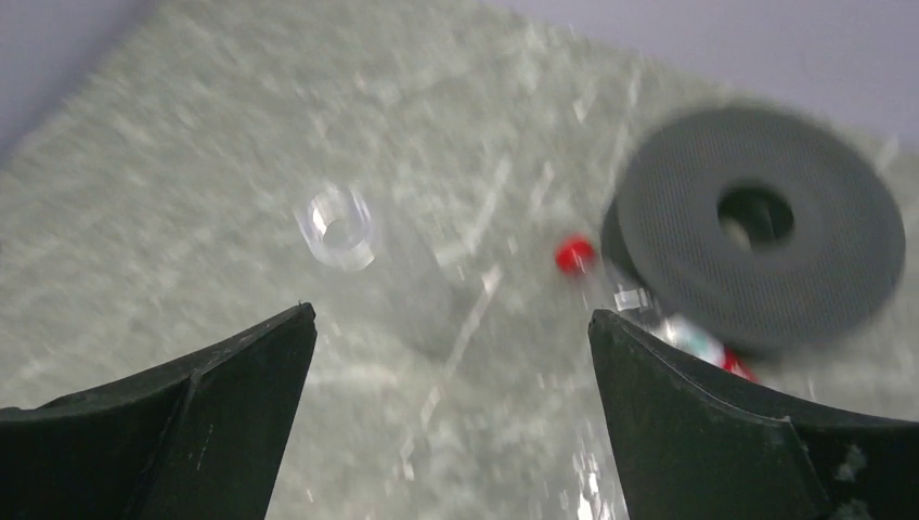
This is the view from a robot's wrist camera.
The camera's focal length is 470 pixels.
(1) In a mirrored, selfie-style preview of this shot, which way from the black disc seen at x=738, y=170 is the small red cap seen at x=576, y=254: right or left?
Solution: right
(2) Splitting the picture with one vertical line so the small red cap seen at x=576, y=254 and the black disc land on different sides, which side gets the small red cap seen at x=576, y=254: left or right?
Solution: left
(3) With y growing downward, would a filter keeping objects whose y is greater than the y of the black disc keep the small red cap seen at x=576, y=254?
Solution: yes
